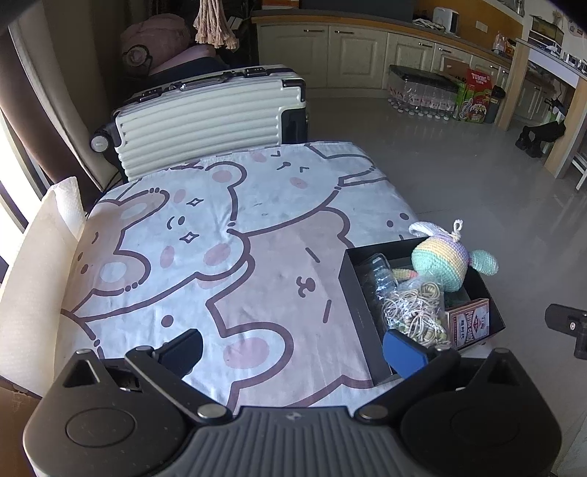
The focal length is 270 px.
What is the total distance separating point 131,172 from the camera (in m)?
0.580

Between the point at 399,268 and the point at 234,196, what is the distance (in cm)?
34.3

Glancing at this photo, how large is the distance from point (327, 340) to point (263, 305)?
0.337ft

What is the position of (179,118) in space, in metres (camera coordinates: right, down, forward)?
(-0.255, -0.341, 0.518)

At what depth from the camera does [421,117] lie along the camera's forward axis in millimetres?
1225

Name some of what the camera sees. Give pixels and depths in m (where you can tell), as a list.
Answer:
- bear-print cloth (205,235): 0.475 m
- pastel crocheted toy (440,262): 0.334 m
- red card pack (471,324): 0.311 m
- white paper roll (40,264)
- black box (357,293): 0.335 m
- white ribbed suitcase (205,121): 0.545 m

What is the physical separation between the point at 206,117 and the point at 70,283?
47.0 centimetres

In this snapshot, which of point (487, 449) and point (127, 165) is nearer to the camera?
point (487, 449)

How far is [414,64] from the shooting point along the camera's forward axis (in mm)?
1175

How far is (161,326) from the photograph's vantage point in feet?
1.218

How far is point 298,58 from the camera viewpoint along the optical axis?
1.101m

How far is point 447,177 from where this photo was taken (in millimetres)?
878

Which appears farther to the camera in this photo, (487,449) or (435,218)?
(435,218)

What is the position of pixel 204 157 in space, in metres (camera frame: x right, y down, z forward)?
(-0.215, -0.273, 0.611)

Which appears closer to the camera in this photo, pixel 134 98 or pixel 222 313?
pixel 222 313

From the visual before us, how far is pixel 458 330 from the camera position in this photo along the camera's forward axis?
0.306 meters

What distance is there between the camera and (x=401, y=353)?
11.7 centimetres

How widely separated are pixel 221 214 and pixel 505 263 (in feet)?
2.599
